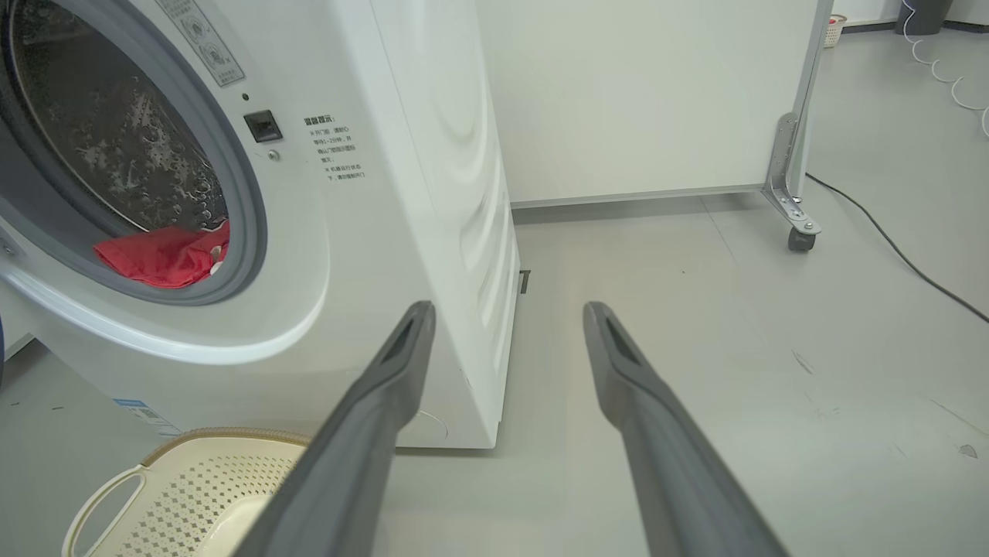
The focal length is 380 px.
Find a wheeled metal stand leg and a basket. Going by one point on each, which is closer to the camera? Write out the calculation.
Wheeled metal stand leg: pixel (805, 230), depth: about 67.9 cm
Basket: pixel (214, 473), depth: about 46.4 cm
Comparison: 46.4 < 67.9
Closer: basket
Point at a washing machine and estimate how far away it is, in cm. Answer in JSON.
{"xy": [283, 121], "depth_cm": 25.5}
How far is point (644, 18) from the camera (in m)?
0.627
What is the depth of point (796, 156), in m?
0.749
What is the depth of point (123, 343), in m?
0.418
